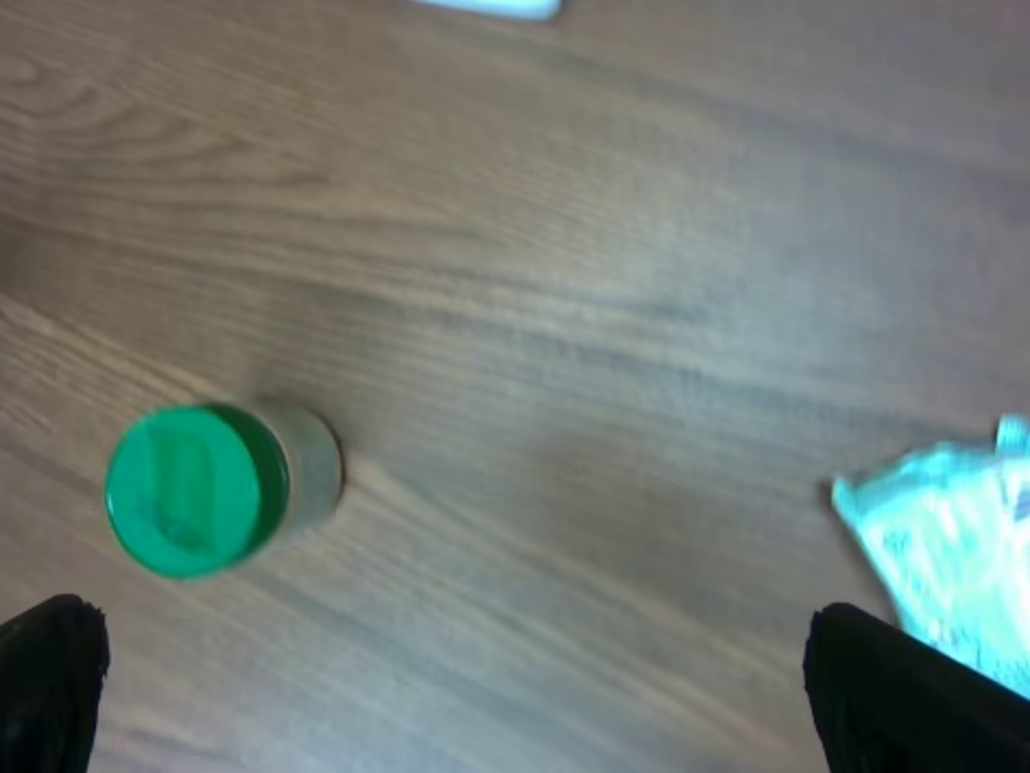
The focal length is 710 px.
Which half of the frame is the better place to drop a tool that must not touch the teal packet at (963,520), left or right? Answer: left
Which side of centre would the green-lidded jar at (221,470) appear on in a copy of this photo wrongly mirrored left-to-right twice, left or right? Answer: left
In a horizontally flipped copy of this photo, which side of the teal packet at (963,520) would the green-lidded jar at (221,470) be on: left or right? Answer: right
